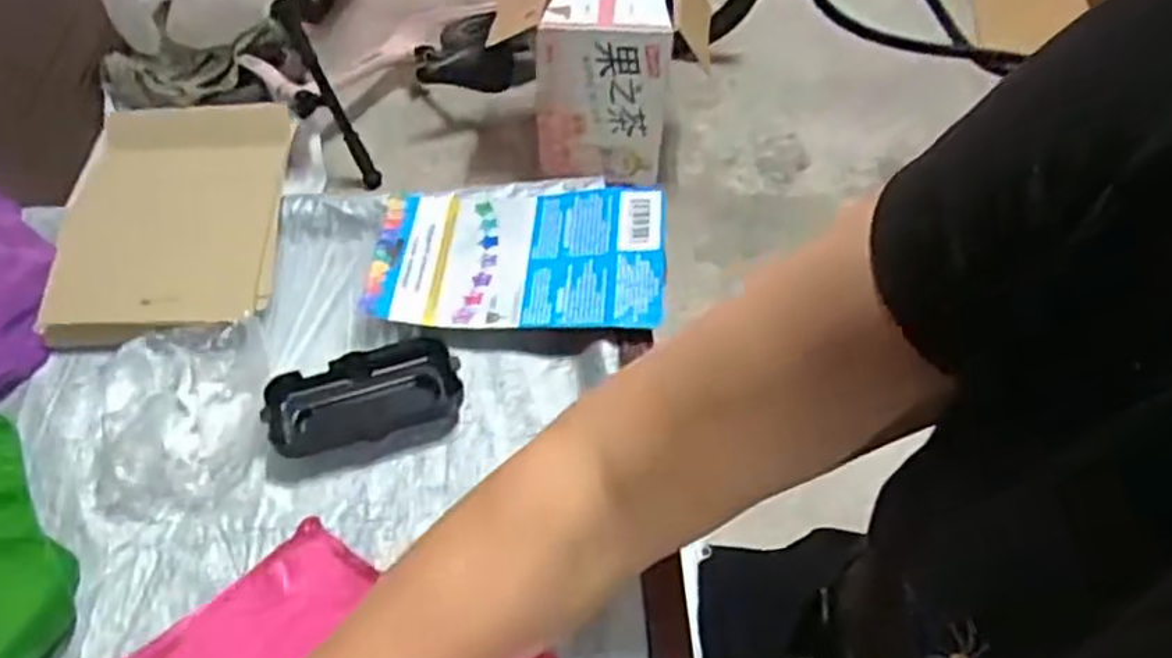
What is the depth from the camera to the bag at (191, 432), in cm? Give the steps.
Opposite edges: (173, 329), (173, 517)
Physical size across the line of sight ≈ 10.8 cm
Size in pixels = 517 - 329 = 188 px
Focal length ≈ 860 px
Depth = focal length × physical size / size in pixels = 860 × 10.8 / 188 = 49.4 cm
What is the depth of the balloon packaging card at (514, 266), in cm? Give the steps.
Opposite edges: (373, 256), (666, 256)
Physical size across the line of sight ≈ 18.5 cm
Size in pixels = 666 - 373 = 293 px
Depth = focal length × physical size / size in pixels = 860 × 18.5 / 293 = 54.3 cm
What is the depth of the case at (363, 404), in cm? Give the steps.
Opposite edges: (262, 418), (457, 366)
Physical size across the line of sight ≈ 11.5 cm
Size in pixels = √((457 - 262)² + (418 - 366)²) = 202 px
Depth = focal length × physical size / size in pixels = 860 × 11.5 / 202 = 49.0 cm
